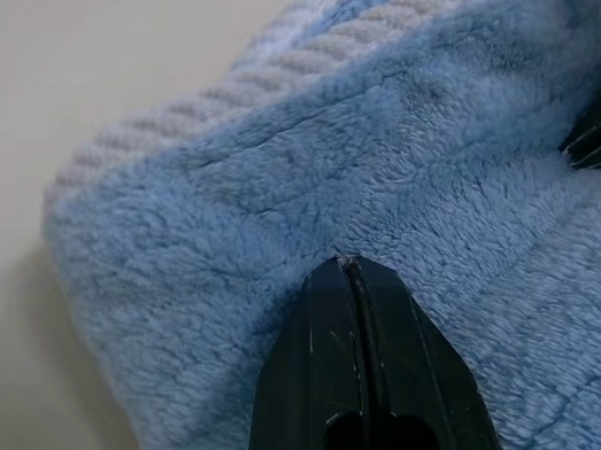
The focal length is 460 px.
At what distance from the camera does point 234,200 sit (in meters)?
0.088

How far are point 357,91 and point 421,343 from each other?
2.16 inches

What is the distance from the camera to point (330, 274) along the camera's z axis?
0.264 ft

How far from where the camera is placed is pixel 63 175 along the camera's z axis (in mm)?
88

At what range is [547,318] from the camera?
8.2 cm

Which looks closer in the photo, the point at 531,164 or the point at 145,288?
the point at 145,288

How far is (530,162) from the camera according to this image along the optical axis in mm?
107

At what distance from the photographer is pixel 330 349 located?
2.61 inches

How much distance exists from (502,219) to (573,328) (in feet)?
0.095

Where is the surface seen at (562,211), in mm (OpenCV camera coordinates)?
(60, -3, 102)

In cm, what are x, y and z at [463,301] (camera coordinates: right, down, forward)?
(3.3, 1.6, 9.2)

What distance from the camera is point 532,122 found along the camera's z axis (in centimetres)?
10.8

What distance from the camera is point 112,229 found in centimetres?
8.0

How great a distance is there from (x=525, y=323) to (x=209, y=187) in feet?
0.211

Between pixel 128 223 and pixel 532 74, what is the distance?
98 millimetres

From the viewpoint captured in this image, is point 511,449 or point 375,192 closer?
point 511,449

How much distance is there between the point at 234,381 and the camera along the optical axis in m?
0.079

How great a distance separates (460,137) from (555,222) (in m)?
0.029

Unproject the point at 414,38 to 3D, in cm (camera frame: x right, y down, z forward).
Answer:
(2.5, -4.1, 10.0)

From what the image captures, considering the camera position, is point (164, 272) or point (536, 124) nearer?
point (164, 272)

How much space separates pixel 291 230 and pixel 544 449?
0.184ft
